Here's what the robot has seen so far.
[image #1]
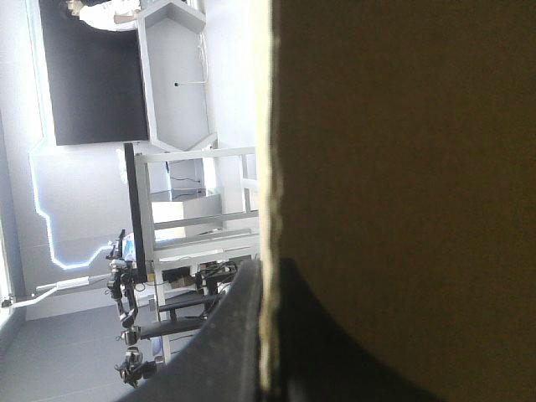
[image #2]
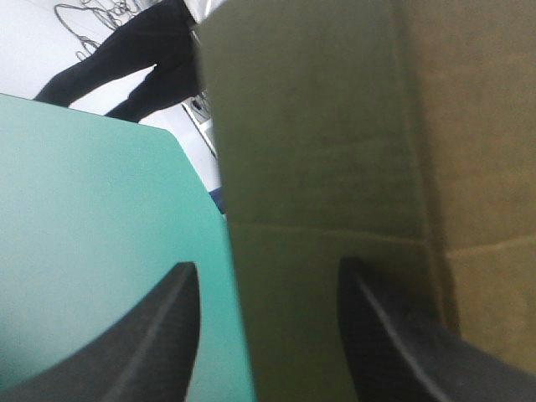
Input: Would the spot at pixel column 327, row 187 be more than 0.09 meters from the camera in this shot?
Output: yes
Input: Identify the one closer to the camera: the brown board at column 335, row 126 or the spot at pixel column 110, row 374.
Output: spot at pixel column 110, row 374
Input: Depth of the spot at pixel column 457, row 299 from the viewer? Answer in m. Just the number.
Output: 0.1
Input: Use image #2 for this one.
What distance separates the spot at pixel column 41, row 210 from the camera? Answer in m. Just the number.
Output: 0.4
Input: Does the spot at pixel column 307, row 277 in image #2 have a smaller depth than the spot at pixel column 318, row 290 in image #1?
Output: no
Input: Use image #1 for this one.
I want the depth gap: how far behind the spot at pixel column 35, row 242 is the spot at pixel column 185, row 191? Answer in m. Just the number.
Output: 1.0
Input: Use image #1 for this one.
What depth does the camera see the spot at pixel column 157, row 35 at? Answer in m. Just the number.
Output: 5.1
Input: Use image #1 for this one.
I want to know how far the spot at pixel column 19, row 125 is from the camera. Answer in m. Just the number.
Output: 4.5
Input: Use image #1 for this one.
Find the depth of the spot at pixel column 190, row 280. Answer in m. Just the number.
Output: 3.4
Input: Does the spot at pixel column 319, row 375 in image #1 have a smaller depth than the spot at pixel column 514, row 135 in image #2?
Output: yes
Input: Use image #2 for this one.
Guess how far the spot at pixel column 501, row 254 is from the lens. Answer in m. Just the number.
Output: 0.1
